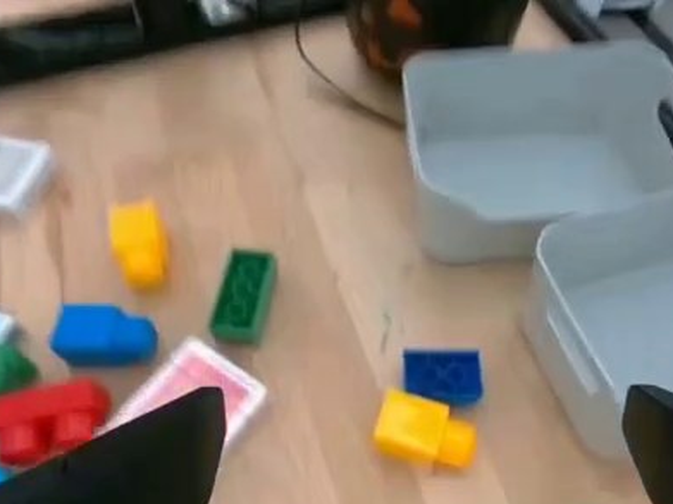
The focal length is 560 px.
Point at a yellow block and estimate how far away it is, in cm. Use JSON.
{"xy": [138, 234], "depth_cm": 38.7}
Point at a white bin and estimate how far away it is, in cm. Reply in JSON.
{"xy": [541, 145], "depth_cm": 46.9}
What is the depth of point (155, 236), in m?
0.390
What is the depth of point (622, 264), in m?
0.390
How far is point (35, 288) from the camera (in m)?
0.403
